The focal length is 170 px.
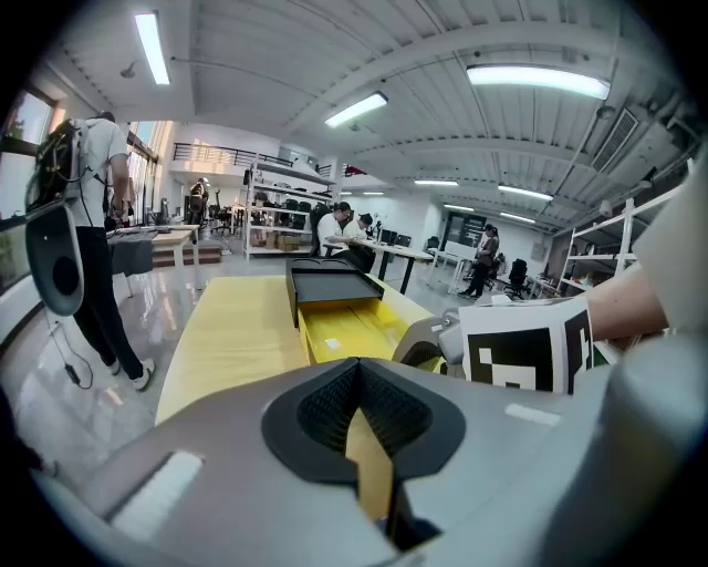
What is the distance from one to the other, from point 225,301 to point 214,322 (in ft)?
0.880

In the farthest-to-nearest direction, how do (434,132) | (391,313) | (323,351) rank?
(434,132)
(391,313)
(323,351)

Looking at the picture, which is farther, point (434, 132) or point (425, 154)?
point (425, 154)

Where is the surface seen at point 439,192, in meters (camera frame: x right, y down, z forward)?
(7.871, -8.425, 14.386)

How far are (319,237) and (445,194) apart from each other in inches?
589.13

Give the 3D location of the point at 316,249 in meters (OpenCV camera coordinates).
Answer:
(-1.570, -1.047, 6.007)

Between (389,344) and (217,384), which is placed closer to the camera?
(217,384)

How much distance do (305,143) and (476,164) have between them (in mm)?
11071

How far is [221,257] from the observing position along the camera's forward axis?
7573 millimetres

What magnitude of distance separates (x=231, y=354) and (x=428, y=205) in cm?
1667.8

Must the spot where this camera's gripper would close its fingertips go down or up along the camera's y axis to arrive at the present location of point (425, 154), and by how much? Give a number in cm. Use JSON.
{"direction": "up", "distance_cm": 801.1}

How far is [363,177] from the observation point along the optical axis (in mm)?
14915

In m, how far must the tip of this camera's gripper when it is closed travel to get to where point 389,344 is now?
0.992

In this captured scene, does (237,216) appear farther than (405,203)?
No

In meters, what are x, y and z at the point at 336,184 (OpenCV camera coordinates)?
(-1.549, -6.431, 10.515)

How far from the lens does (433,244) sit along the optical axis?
49.757ft

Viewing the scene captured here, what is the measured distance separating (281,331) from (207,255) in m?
9.741

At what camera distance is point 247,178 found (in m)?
7.387

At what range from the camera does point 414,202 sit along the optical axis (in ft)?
47.480

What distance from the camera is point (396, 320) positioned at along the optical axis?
1.130 m

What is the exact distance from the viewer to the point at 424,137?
7134mm

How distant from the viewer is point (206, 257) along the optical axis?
21.915ft

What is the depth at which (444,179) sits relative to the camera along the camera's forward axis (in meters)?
10.587

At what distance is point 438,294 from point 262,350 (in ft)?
30.499

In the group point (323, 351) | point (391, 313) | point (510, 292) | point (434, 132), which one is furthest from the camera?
point (510, 292)

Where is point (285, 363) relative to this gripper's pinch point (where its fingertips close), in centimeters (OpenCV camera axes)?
(-37.1, 37.2, 62.2)

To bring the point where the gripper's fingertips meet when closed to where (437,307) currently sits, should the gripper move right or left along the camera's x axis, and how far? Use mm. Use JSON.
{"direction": "right", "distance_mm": 3516}
